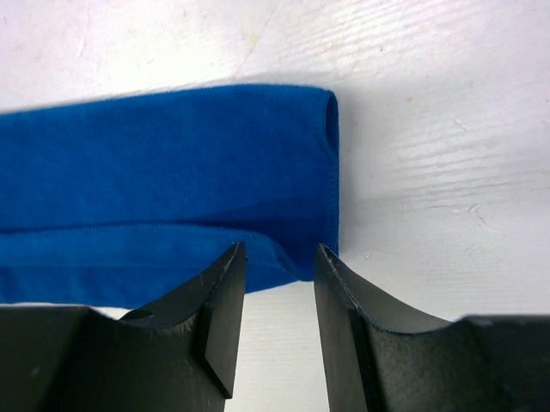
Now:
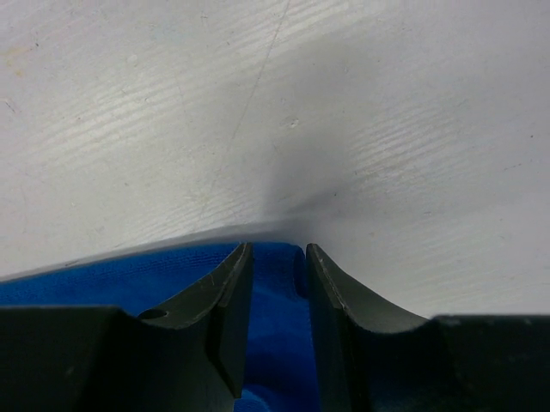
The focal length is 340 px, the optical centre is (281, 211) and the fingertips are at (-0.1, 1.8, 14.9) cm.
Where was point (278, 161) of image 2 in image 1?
[334, 6]
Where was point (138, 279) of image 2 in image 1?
[175, 108]
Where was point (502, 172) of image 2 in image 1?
out of view
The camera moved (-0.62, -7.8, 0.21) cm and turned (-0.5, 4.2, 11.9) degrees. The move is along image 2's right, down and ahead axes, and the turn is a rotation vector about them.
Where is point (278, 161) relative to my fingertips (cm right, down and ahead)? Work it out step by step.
Match in image 1: (334, 6)
Lens distortion: small
Corrected for the turn = (334, 6) rotated by (0.5, -4.2, -11.9) degrees = (266, -1)
Disparity in y = -1 - 161 = -162 px
Pixels from centre = -1 - 211 = -212 px
Depth = (focal length · move down - pixels from centre · move ahead) / disparity = (340 · (-7.8) - (-212) · 0.21) / (-162) = (-2652 - (-44.52)) / (-162) = -2607.48 / (-162) = 16.1 cm
Right of the camera = (x - centre x) · depth / focal length = (278 - 281) · 16.1 / 340 = -0.1 cm
Down from the camera = (y - centre y) · depth / focal length = (161 - 211) · 16.1 / 340 = -2.4 cm
From the fingertips = (right, down, depth) - fingertips = (-0.1, -2.4, 16.1) - (-0.1, 1.8, 14.9) = (0.0, -4.2, 1.2) cm
Between the fingers? no
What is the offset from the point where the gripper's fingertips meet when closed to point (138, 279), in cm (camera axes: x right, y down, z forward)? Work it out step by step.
Match in image 1: (175, 108)
Lens distortion: small
Corrected for the turn = (175, 108) rotated by (0.5, -4.2, -11.9) degrees = (127, 129)
Disparity in y = 129 - 279 = -150 px
Pixels from centre = 129 - 211 = -82 px
Depth = (focal length · move down - pixels from centre · move ahead) / disparity = (340 · (-7.8) - (-82) · 0.21) / (-150) = (-2652 - (-17.22)) / (-150) = -2634.78 / (-150) = 17.6 cm
Right of the camera = (x - centre x) · depth / focal length = (138 - 281) · 17.6 / 340 = -7.4 cm
Down from the camera = (y - centre y) · depth / focal length = (279 - 211) · 17.6 / 340 = 3.5 cm
From the fingertips = (right, down, depth) - fingertips = (-7.4, 3.5, 17.6) - (-0.1, 1.8, 14.9) = (-7.3, 1.7, 2.7) cm
Between the fingers? no
